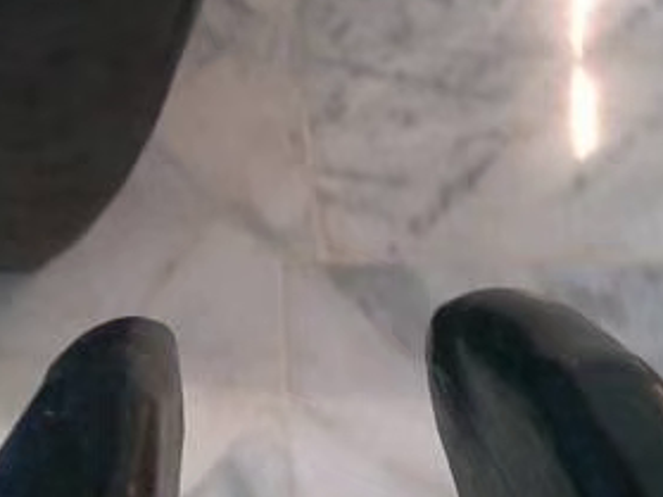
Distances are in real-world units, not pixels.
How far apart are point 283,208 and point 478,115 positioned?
179 millimetres

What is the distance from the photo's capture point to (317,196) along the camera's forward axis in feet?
2.462

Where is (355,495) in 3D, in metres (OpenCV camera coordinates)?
(0.017, 0.177, 0.685)

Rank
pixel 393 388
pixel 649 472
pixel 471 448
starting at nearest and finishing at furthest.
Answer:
pixel 649 472 → pixel 471 448 → pixel 393 388

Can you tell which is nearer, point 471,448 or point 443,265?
point 471,448

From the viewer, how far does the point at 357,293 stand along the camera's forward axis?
2.406 feet

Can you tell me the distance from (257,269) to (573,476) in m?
0.656

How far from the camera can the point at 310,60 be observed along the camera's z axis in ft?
2.579

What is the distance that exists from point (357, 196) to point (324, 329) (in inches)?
4.31

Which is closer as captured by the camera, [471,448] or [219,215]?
[471,448]

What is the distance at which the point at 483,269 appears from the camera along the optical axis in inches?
30.05

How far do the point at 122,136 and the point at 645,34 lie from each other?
0.570 metres

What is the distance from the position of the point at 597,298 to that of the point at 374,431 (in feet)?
0.683

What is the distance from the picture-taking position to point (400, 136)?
0.782 m

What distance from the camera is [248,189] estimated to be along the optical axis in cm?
74.0

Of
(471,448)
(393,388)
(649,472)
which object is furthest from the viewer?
(393,388)

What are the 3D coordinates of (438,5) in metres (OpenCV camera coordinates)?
(0.084, -0.195, 0.829)

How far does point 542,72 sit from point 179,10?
1.784 feet

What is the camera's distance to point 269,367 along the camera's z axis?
0.700m

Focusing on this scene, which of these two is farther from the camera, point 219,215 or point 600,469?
point 219,215

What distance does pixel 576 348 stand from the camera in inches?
3.26

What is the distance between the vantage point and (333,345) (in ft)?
2.351

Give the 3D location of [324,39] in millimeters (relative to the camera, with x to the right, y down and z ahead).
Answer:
(-8, -165, 795)
